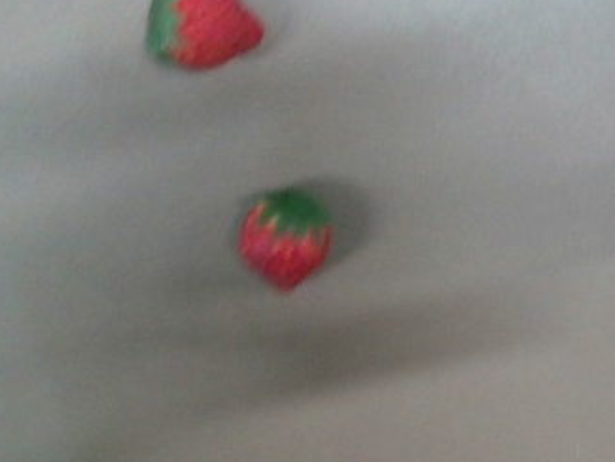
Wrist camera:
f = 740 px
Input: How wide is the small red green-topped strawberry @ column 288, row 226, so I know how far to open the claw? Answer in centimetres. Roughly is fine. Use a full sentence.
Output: Side to side, the width of the small red green-topped strawberry @ column 288, row 226 is about 3 cm.
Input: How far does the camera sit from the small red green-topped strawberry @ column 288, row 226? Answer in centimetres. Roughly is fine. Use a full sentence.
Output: Measured from the camera, the small red green-topped strawberry @ column 288, row 226 is 26 cm away.
